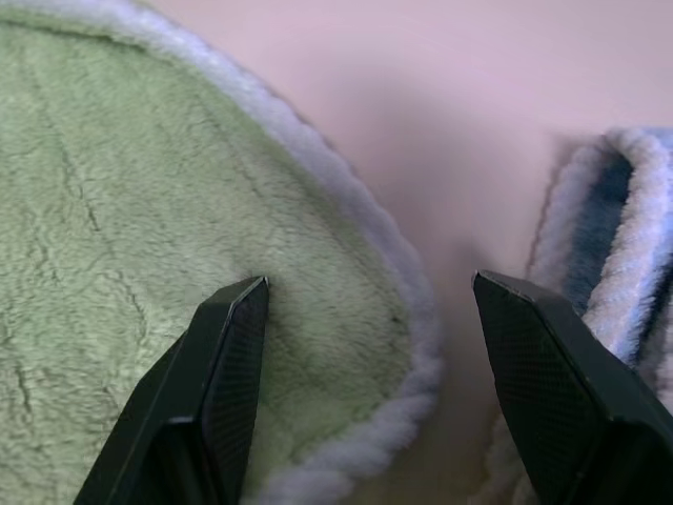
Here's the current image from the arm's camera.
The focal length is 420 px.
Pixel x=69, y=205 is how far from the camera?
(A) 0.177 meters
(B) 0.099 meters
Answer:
B
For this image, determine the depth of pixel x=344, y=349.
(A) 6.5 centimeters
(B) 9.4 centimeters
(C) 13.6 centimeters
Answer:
B
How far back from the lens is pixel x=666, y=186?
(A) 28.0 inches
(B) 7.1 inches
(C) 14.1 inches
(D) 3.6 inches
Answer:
D
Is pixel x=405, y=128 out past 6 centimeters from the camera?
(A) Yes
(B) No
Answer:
A
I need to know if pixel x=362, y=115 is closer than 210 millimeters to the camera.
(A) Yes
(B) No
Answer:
A
